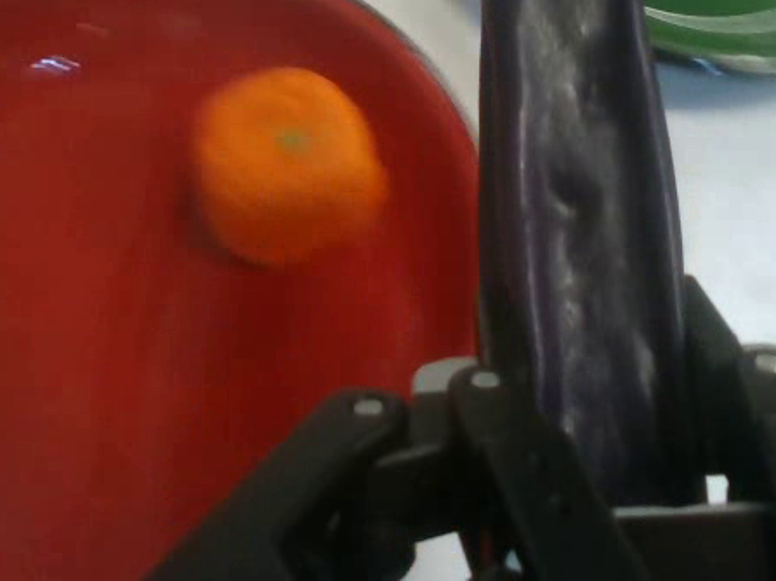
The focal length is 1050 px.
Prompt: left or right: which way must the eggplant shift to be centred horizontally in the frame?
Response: Left

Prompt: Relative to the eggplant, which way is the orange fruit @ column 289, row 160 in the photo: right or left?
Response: Left

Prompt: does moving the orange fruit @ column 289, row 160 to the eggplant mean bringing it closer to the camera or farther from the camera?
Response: Closer

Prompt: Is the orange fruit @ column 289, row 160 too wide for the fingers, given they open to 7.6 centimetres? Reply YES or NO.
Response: NO

